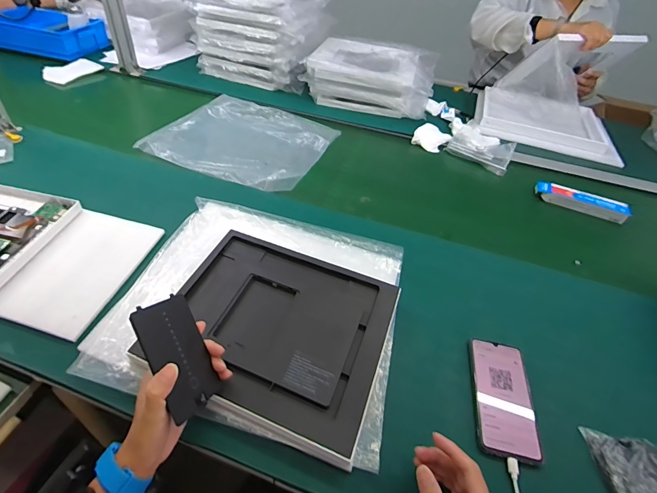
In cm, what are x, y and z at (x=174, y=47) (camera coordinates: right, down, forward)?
(-54.9, -71.0, 122.8)

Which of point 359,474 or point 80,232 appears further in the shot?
point 80,232

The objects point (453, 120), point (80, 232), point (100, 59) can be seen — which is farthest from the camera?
point (100, 59)

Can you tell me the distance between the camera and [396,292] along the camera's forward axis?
0.56 meters

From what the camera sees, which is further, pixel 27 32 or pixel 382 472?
pixel 27 32

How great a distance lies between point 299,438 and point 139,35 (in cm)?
132.4

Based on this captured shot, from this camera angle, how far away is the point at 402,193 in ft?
2.62

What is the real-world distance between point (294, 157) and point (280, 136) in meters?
0.10

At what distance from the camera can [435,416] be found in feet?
1.56

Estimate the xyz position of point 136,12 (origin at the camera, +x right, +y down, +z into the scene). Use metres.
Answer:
(-0.696, -0.848, 1.236)

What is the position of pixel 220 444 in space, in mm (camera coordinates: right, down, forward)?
(-125, 225, 423)

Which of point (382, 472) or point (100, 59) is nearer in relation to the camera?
point (382, 472)

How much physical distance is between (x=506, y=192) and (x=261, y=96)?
0.75 m

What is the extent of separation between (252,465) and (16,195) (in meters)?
0.64

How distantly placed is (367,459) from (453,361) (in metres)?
0.18

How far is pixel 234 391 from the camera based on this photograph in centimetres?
43.5

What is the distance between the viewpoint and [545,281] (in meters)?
0.65

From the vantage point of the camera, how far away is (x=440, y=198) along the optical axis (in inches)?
31.97

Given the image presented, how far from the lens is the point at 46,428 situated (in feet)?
2.33

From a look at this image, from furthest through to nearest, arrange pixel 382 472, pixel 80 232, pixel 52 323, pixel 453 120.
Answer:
pixel 453 120 > pixel 80 232 > pixel 52 323 > pixel 382 472

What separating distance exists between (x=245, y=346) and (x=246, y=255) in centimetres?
16.2

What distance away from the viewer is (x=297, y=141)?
90.3 centimetres

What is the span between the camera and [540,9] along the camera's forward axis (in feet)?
3.73
